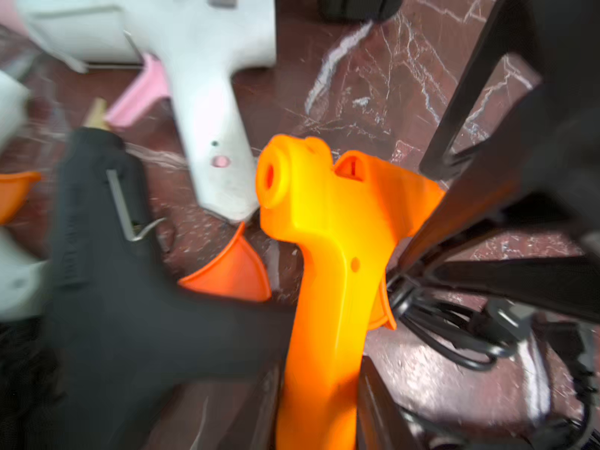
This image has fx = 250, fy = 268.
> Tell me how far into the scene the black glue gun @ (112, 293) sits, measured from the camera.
It's roughly 115 mm from the lens.
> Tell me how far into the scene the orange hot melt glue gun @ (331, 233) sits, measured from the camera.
It's roughly 76 mm from the lens.
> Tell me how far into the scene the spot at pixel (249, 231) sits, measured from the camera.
It's roughly 161 mm from the lens.
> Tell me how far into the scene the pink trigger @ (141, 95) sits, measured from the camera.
It's roughly 156 mm from the lens.
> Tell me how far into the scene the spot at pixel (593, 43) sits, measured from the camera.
It's roughly 39 mm from the lens.
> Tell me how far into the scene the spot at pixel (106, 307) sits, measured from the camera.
It's roughly 114 mm from the lens.
